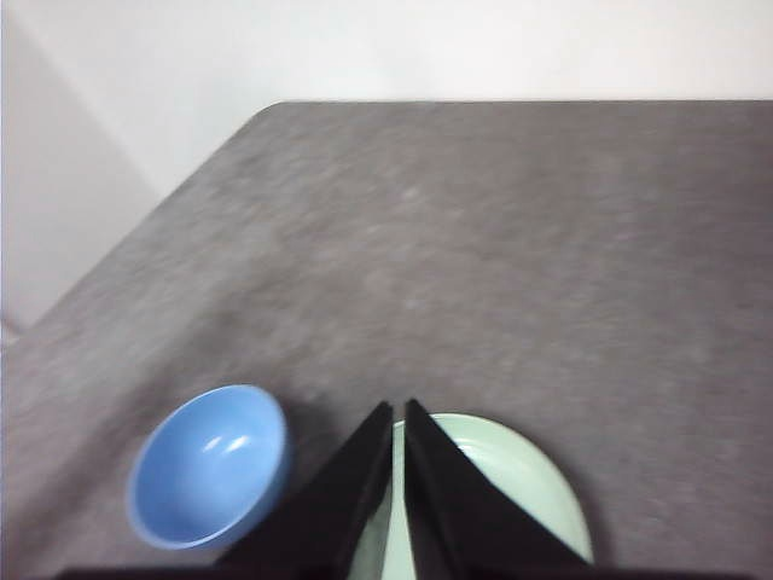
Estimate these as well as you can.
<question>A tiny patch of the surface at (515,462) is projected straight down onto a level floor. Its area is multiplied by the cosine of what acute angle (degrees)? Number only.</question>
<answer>45</answer>
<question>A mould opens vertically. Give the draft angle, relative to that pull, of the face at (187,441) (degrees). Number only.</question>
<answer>27</answer>
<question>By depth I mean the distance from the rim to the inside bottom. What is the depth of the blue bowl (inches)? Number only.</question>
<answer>2</answer>
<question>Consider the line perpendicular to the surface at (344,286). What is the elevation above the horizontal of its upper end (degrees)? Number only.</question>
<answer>90</answer>
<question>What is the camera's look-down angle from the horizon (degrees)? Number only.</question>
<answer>43</answer>
